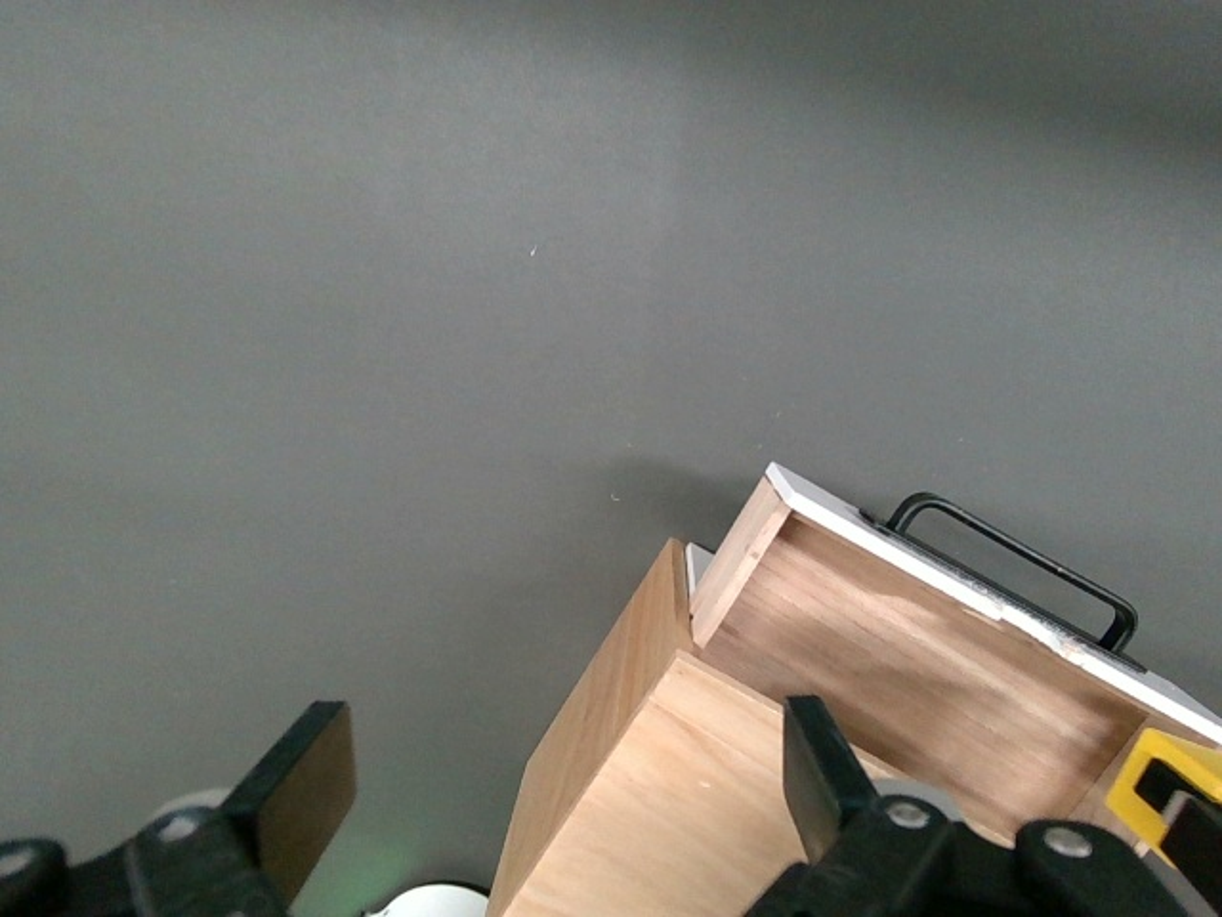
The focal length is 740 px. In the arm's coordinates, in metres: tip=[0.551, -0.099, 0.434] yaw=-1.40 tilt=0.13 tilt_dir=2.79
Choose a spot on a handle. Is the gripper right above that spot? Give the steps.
Handle: pixel (1114, 640)
Going straight down, the gripper lands at: (641, 431)
Gap right in the image: about 0.302 m
Gap up in the image: about -0.114 m
Image right, in the arm's axes = (cos(yaw), sin(yaw)) = (cos(-1.40), sin(-1.40)) = (0.170, -0.985)
Image up, in the arm's axes = (-sin(yaw), cos(yaw)) = (0.985, 0.170)
Move = gap right * image right + gap up * image up = 0.302 * (0.170, -0.985) + (-0.114) * (0.985, 0.170) = (-0.061, -0.317) m
New position = tip + move = (0.551, -0.099) + (-0.061, -0.317) = (0.490, -0.416) m
Distance to move = sqrt((-0.061)^2 + (-0.317)^2) = 0.323 m
Lined up (within 0.02 m)? 0.323 >= 0.02, so no
